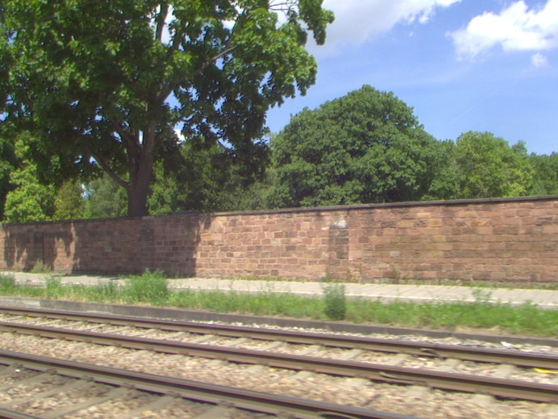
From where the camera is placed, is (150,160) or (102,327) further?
(150,160)

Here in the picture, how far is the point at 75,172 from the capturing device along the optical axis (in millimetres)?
21511

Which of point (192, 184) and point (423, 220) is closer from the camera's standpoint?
point (423, 220)

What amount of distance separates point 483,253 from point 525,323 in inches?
228

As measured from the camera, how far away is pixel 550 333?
7.31 meters

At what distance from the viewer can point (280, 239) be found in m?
16.1

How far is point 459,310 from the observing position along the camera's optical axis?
8637 mm

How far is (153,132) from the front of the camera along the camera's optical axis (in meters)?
18.3

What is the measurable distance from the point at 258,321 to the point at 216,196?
6685cm

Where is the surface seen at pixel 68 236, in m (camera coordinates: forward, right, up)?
(21.02, -8.25, -1.02)

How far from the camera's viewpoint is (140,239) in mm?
19033

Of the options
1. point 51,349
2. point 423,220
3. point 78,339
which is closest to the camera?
point 51,349

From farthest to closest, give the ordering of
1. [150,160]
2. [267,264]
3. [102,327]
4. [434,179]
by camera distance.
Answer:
[434,179], [150,160], [267,264], [102,327]

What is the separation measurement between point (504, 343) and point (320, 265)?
8.32 metres

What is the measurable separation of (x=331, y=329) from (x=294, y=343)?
81cm

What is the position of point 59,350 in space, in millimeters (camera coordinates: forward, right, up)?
(7643, -3185, -1957)

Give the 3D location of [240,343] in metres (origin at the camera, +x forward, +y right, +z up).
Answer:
(8.18, -0.59, -1.96)

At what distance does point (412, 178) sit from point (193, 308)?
45.8 meters

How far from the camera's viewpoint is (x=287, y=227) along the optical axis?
52.5ft

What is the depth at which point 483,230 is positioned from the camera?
1320 centimetres

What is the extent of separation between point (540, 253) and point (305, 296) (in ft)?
18.1

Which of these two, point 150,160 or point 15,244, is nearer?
point 150,160

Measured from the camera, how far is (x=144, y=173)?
65.5ft
